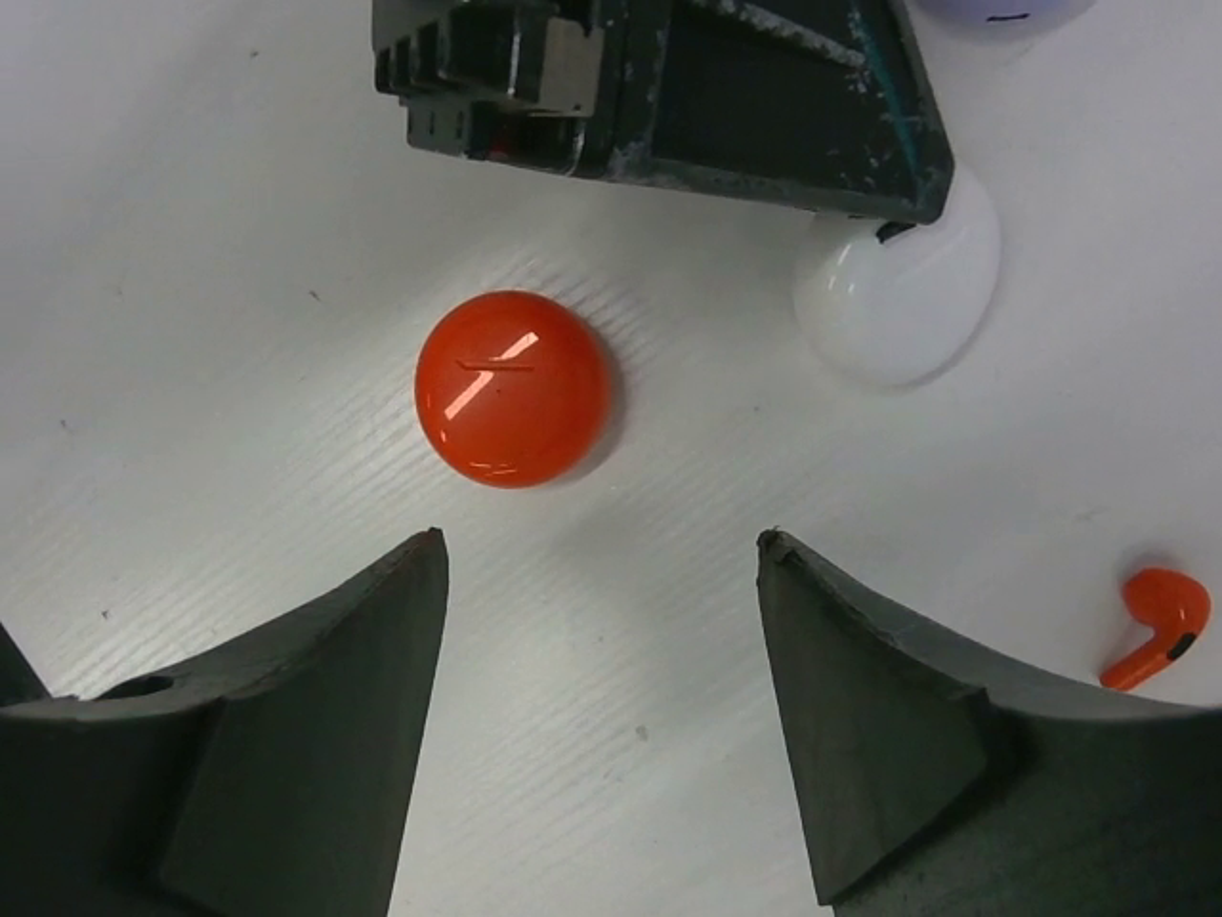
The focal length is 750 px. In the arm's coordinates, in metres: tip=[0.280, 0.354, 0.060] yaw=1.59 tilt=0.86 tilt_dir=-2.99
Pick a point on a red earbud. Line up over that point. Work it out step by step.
Red earbud: pixel (1165, 600)
Going straight down, the gripper lands at: (630, 518)
Offset right in the image: about 0.126 m
Offset up in the image: about -0.016 m
Image right, in the arm's axes = (cos(yaw), sin(yaw)) = (cos(1.59), sin(1.59)) = (-0.019, 1.000)
Image up, in the arm's axes = (-sin(yaw), cos(yaw)) = (-1.000, -0.019)
Move = offset right * image right + offset up * image up = 0.126 * (-0.019, 1.000) + (-0.016) * (-1.000, -0.019) = (0.014, 0.126) m
New position = tip + move = (0.280, 0.354) + (0.014, 0.126) = (0.294, 0.480) m
Length of the move = sqrt(0.014^2 + 0.126^2) = 0.127 m
Already lined up (within 0.02 m)? 0.127 >= 0.02, so no
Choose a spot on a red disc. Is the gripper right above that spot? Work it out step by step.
Red disc: pixel (510, 371)
Going straight down, the gripper lands at: (630, 518)
Offset right in the image: about -0.026 m
Offset up in the image: about 0.037 m
Image right, in the arm's axes = (cos(yaw), sin(yaw)) = (cos(1.59), sin(1.59)) = (-0.019, 1.000)
Image up, in the arm's axes = (-sin(yaw), cos(yaw)) = (-1.000, -0.019)
Move = offset right * image right + offset up * image up = -0.026 * (-0.019, 1.000) + 0.037 * (-1.000, -0.019) = (-0.037, -0.027) m
New position = tip + move = (0.280, 0.354) + (-0.037, -0.027) = (0.243, 0.327) m
Length of the move = sqrt((-0.037)^2 + (-0.027)^2) = 0.046 m
Lined up (within 0.02 m)? 0.046 >= 0.02, so no
